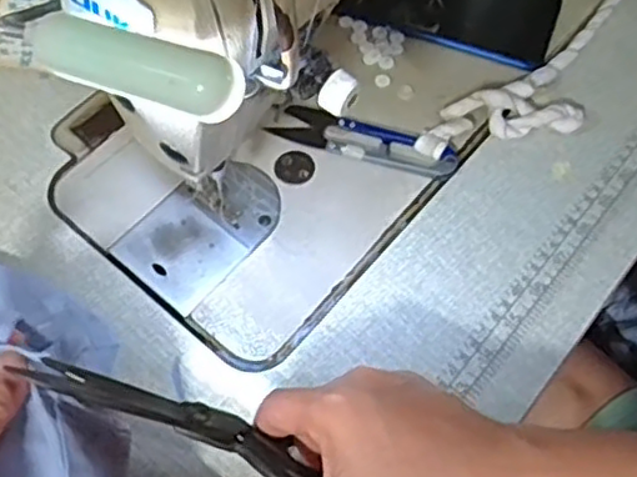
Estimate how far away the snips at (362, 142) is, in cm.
46.8
